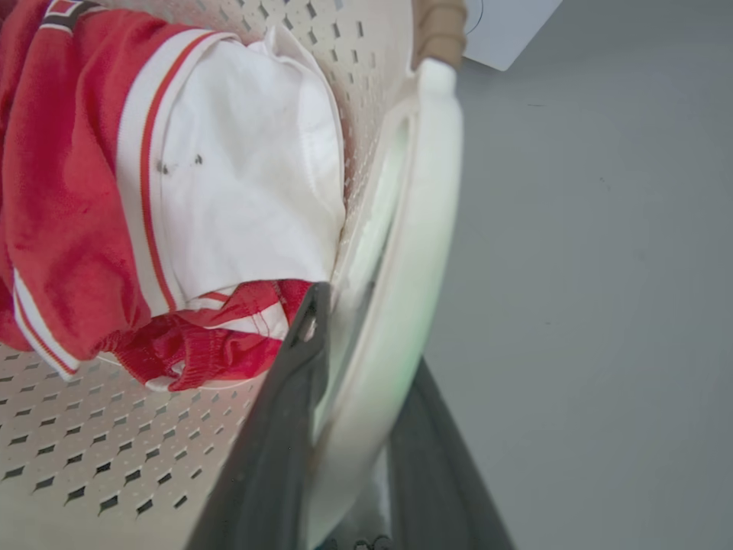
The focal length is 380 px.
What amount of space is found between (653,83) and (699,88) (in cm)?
6.4

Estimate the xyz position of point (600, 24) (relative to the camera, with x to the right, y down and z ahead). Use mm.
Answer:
(301, -323, 484)

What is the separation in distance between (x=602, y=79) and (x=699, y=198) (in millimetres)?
195

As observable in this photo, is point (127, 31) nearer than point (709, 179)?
Yes

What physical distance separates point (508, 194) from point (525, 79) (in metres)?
0.149

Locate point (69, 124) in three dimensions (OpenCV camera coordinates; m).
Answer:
(-0.133, -0.068, 0.156)

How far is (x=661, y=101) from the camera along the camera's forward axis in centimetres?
48.7

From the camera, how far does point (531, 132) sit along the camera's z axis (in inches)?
18.74

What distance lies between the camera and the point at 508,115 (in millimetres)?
475

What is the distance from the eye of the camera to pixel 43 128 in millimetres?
149

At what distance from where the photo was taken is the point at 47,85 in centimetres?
15.4

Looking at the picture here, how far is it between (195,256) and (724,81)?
68.3 centimetres

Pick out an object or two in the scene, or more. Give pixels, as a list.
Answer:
- white garment (251, 169)

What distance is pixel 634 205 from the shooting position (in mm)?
479

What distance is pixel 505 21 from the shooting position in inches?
14.97

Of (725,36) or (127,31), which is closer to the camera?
(127,31)

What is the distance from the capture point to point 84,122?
151 millimetres
